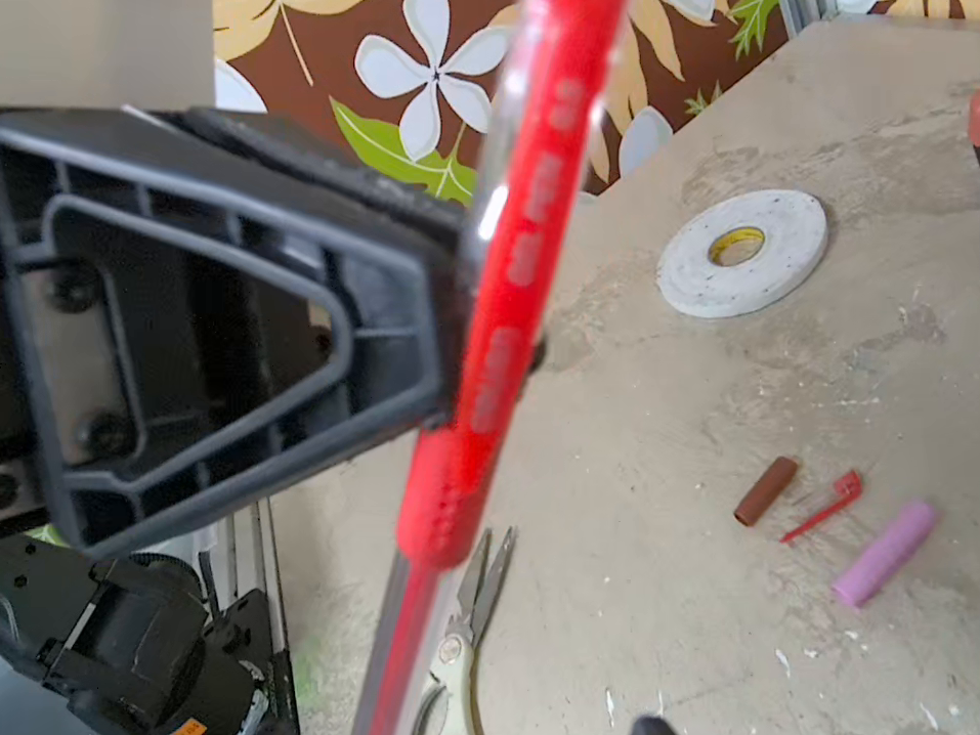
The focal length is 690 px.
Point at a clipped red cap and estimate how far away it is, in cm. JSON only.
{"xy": [851, 488], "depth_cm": 35.9}
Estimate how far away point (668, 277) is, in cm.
54.2
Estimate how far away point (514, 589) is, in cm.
44.3
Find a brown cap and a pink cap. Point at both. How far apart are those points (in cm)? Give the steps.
Brown cap: at (765, 489), depth ~ 38.1 cm
Pink cap: at (886, 553), depth ~ 32.0 cm
Difference across the image ~ 3.3 cm
Depth difference = 38.1 - 32.0 = 6.1 cm
Total distance = sqrt(difference across the image**2 + depth difference**2) = sqrt(3.3**2 + 6.1**2) = 6.9 cm
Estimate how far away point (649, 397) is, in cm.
48.4
